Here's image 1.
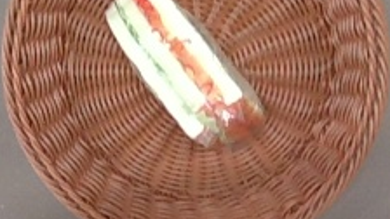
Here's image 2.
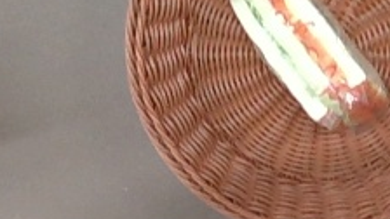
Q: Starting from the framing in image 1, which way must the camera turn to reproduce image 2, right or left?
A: Left.
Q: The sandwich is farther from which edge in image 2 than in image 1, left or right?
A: Left.
